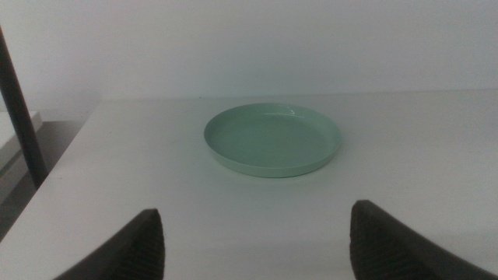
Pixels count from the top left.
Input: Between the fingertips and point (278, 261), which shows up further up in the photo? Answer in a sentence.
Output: The fingertips are further up in the photo.
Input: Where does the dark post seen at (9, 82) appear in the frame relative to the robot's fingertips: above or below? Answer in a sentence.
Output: The dark post seen at (9, 82) appears above the robot's fingertips in the frame.
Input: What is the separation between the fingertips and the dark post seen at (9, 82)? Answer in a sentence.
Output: Distance from the claw tips to the dark post seen at (9, 82) is estimated at 0.392m.
